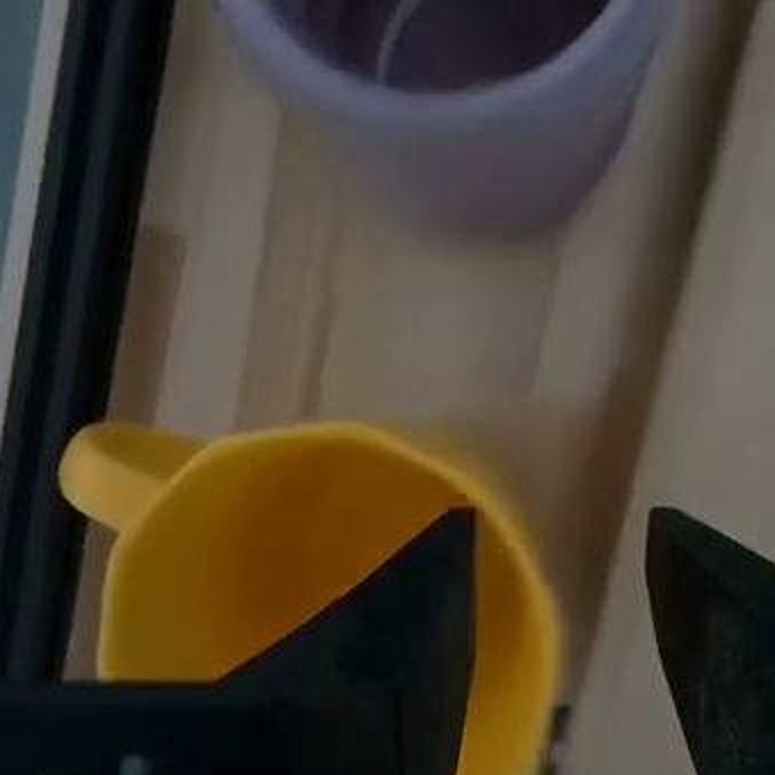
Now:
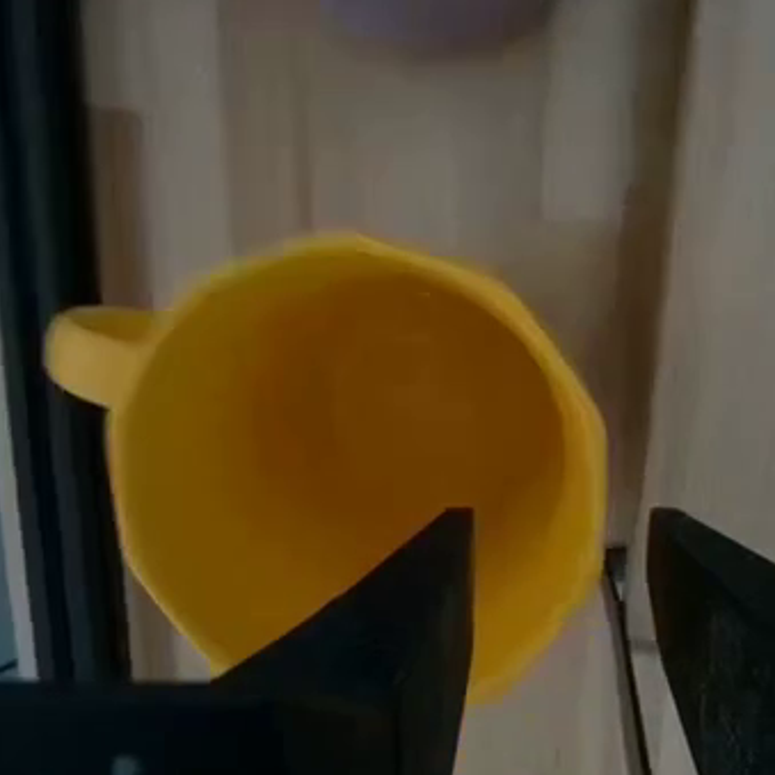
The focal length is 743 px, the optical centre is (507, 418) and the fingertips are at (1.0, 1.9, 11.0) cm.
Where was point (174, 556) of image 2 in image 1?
[146, 673]
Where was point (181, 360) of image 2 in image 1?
[184, 501]
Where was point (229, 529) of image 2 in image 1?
[200, 646]
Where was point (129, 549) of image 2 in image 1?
[104, 663]
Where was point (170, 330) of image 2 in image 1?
[183, 475]
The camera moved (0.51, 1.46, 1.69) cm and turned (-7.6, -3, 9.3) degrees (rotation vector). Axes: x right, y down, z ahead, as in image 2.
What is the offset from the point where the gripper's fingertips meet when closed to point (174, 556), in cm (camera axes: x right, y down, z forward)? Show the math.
In image 1: (146, 673)
Lens distortion: small
Corrected for the turn = (146, 673) rotated by (7.6, 3, -9.3) degrees = (241, 611)
Shift in x = 241 - 174 = 67 px
Pixels from centre = 241 - 507 = -266 px
Depth = (focal length × move right - pixels from centre × move ahead) / shift = (743 × 0.51 - (-266) × 1.69) / 67 = (378.93 - (-449.54)) / 67 = 828.47 / 67 = 12.4 cm
Right of the camera = (x - centre x) × depth / focal length = (174 - 507) × 12.4 / 743 = -5.6 cm
Down from the camera = (y - centre y) × depth / focal length = (556 - 418) × 12.4 / 743 = 2.3 cm
From the fingertips = (right, down, depth) - fingertips = (-5.6, 2.3, 12.4) - (1.0, 1.9, 11.0) = (-6.6, 0.4, 1.4) cm
Between the fingers? no
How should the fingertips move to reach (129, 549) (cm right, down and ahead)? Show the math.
In image 1: (104, 663)
Lens distortion: small
Corrected for the turn = (104, 663) rotated by (7.6, 3, -9.3) degrees = (201, 608)
Shift in x = 201 - 129 = 72 px
Pixels from centre = 201 - 507 = -306 px
Depth = (focal length × move right - pixels from centre × move ahead) / shift = (743 × 0.51 - (-306) × 1.69) / 72 = (378.93 - (-517.14)) / 72 = 896.07 / 72 = 12.4 cm
Right of the camera = (x - centre x) × depth / focal length = (129 - 507) × 12.4 / 743 = -6.3 cm
Down from the camera = (y - centre y) × depth / focal length = (549 - 418) × 12.4 / 743 = 2.2 cm
From the fingertips = (right, down, depth) - fingertips = (-6.3, 2.2, 12.4) - (1.0, 1.9, 11.0) = (-7.3, 0.3, 1.4) cm
Between the fingers? no
